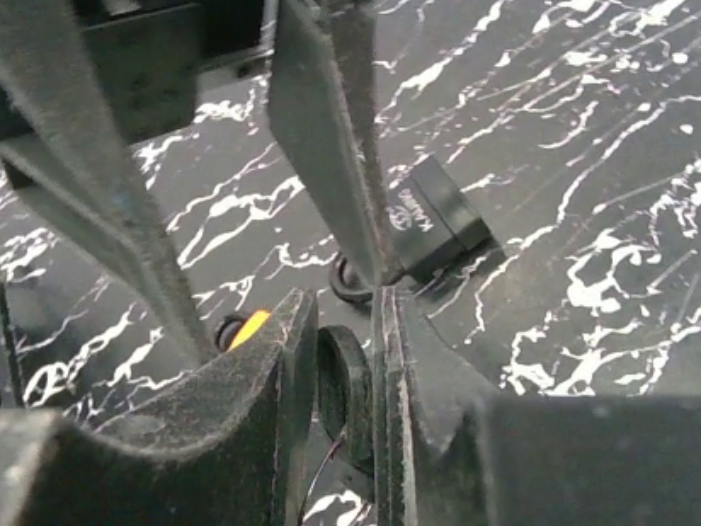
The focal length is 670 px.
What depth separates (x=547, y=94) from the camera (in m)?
0.379

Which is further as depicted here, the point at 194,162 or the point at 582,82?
the point at 194,162

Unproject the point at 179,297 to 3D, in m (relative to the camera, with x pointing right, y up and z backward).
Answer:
(-0.041, -0.008, -0.165)

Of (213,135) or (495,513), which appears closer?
(495,513)

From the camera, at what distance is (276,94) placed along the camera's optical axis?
0.679 feet

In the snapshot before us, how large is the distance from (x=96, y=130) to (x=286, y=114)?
0.070 metres

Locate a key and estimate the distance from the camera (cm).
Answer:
(344, 397), 14.0 cm

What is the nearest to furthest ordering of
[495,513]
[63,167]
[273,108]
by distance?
[495,513] → [63,167] → [273,108]

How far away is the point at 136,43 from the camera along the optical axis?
178mm

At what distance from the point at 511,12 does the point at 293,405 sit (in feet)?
1.299

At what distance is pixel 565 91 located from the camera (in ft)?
1.227

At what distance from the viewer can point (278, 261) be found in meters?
0.416

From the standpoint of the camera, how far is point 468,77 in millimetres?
414

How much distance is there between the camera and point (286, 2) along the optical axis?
179mm

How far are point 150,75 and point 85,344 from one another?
1.037 feet

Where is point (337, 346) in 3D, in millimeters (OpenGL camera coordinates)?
(-3, -18, -145)

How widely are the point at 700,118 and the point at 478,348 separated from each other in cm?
16.3

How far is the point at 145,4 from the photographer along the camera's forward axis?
0.556 ft
